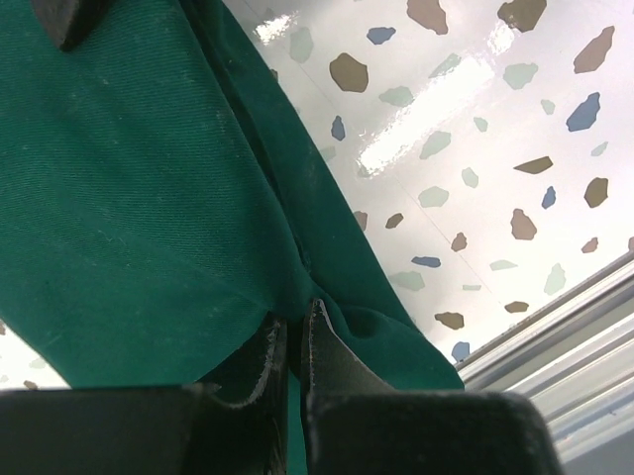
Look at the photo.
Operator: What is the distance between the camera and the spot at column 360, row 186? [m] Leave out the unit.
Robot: 0.193
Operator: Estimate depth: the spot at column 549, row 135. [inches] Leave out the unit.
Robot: 7.2
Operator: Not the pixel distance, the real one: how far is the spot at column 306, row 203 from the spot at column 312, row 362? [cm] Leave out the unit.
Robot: 9.6
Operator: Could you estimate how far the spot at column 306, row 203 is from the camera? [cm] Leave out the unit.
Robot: 17.2
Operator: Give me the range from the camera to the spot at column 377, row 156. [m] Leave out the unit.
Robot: 0.187
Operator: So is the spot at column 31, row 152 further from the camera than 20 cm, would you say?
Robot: No
